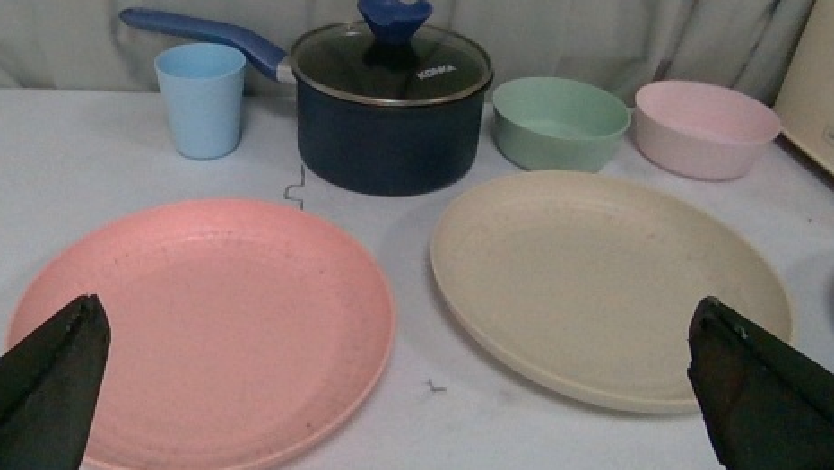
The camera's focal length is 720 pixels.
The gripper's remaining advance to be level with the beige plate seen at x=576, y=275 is 307 millimeters.
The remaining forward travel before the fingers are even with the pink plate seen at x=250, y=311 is 274 millimeters.
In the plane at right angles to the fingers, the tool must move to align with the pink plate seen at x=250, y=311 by 53 millimeters to the left and 253 millimeters down.
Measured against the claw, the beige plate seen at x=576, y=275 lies right.
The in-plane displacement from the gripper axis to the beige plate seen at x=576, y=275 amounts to 169 millimeters to the right and 251 millimeters down.
